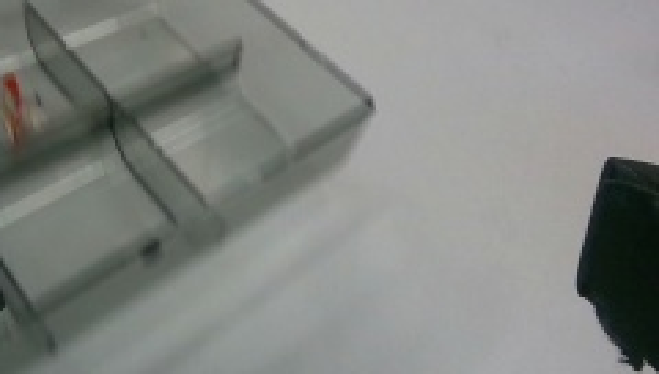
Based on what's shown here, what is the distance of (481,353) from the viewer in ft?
0.697

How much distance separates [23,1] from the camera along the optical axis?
206mm

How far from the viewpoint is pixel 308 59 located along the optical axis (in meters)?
0.209

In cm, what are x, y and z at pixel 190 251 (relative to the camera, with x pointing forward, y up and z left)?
(18.8, -2.1, 4.5)

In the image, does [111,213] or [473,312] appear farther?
[473,312]

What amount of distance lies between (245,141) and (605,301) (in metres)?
0.166

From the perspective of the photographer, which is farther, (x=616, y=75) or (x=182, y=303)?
(x=616, y=75)

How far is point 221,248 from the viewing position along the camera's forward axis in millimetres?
203

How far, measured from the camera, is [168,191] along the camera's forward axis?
20.5 centimetres

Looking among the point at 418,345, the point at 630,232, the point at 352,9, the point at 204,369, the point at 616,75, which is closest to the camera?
the point at 630,232

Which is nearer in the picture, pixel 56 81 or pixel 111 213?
pixel 111 213

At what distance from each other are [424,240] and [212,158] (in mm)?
85

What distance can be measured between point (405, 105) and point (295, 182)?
7.9 centimetres

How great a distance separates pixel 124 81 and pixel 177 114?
0.088 ft

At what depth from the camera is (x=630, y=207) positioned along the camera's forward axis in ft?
0.266

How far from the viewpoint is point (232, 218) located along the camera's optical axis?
19.2 centimetres

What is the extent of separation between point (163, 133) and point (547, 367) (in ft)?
0.518

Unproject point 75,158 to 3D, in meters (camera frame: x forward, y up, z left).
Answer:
(0.202, 0.010, 0.091)

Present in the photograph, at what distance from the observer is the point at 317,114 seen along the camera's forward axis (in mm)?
221

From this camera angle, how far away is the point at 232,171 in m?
0.222

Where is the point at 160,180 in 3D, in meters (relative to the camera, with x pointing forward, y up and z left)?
(0.206, 0.002, 0.060)

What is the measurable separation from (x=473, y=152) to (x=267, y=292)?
0.388 feet

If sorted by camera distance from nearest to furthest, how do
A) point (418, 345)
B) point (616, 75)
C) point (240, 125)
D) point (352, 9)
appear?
point (418, 345) < point (240, 125) < point (352, 9) < point (616, 75)
